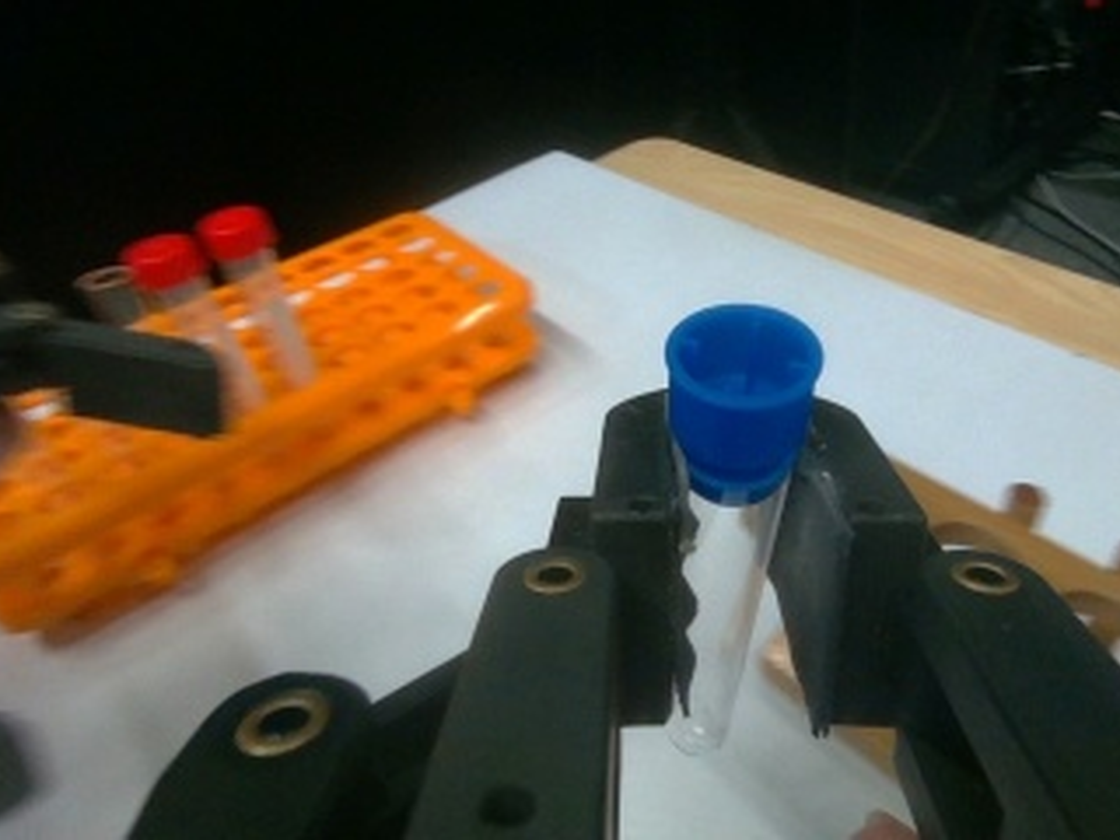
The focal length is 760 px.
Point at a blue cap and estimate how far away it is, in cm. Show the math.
Pixel: (740, 348)
Edge pixels: (743, 306), (743, 502)
Span in the image = 502 − 306 = 196 px
Actual span ≈ 2.0 cm
Distance from the camera = focal length × actual span ÷ span in the image = 760 × 2.0 ÷ 196 = 7.8 cm
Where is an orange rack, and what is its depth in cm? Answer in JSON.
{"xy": [96, 519], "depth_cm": 27.1}
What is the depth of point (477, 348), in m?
0.366
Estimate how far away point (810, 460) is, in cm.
8.4
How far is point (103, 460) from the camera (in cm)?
28.8
